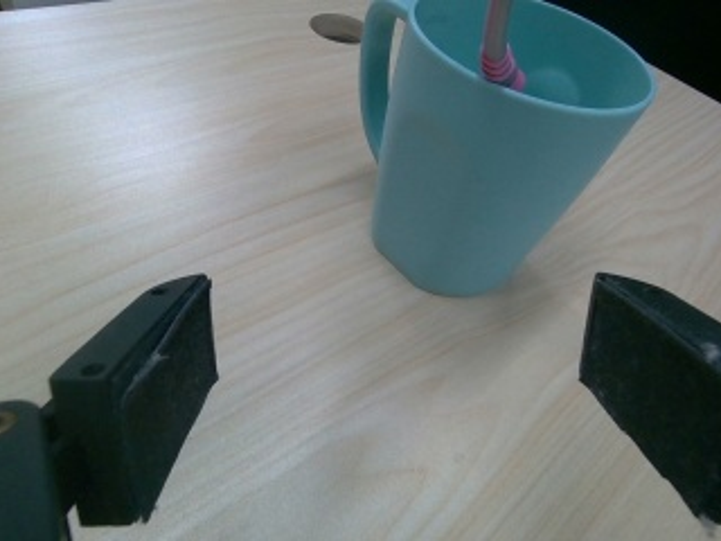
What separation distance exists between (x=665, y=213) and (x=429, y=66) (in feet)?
0.73

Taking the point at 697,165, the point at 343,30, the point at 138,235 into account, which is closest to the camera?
the point at 138,235

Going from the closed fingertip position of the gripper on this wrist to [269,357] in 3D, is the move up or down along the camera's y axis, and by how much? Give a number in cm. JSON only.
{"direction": "down", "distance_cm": 2.5}

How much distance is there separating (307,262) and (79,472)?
0.16m

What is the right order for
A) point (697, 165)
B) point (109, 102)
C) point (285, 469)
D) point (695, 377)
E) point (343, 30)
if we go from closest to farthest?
point (695, 377) < point (285, 469) < point (109, 102) < point (697, 165) < point (343, 30)

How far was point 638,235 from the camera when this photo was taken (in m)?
0.28

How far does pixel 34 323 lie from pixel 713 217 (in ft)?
1.20

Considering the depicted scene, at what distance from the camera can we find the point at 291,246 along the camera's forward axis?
222 mm

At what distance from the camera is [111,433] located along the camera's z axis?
0.06 metres

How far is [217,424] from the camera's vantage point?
0.16m

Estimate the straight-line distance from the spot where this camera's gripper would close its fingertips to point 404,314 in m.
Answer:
0.10

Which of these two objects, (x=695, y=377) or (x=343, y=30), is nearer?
(x=695, y=377)

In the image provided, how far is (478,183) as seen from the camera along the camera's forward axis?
0.17 metres

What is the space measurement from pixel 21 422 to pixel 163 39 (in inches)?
12.50

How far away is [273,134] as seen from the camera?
0.893 ft

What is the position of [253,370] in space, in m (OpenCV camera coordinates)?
(-0.040, 0.037, 0.179)

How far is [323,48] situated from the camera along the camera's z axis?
1.146ft

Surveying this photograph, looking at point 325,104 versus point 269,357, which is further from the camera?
point 325,104

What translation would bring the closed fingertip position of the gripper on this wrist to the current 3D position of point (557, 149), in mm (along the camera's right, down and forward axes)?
(53, -45, 37)

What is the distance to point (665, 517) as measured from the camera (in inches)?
6.88

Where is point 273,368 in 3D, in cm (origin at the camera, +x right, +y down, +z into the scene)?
(-3.2, 3.7, 18.2)

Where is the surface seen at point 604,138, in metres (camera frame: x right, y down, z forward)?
(0.076, -0.041, 0.153)

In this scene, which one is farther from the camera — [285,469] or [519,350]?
[519,350]

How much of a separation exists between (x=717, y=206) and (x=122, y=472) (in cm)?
36.8

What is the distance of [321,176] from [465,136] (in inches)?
4.52

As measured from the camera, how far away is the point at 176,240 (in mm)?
211

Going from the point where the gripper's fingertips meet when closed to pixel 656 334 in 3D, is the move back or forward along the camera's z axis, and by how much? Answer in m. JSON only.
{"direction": "back", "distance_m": 0.036}
